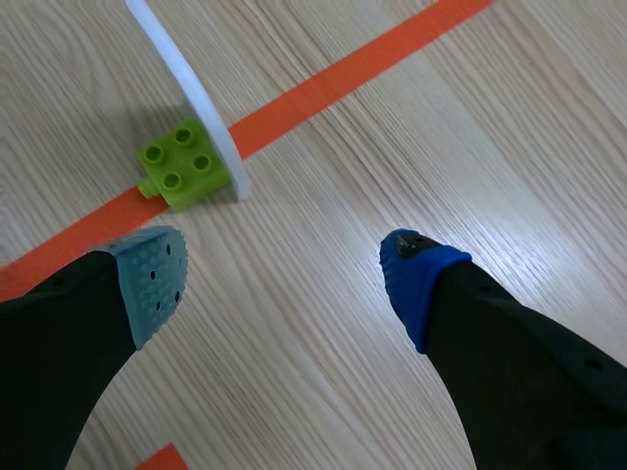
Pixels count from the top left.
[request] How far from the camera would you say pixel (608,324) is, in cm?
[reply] Pixel (608,324) sits about 22 centimetres away.
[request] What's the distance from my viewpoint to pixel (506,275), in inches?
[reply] 8 inches.
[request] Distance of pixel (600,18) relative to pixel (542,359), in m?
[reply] Straight line: 0.29 metres.
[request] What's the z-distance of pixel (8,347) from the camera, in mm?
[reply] Depth: 68 millimetres.
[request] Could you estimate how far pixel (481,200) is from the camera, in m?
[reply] That's 0.22 metres.
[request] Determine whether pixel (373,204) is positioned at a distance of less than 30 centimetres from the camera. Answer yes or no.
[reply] yes
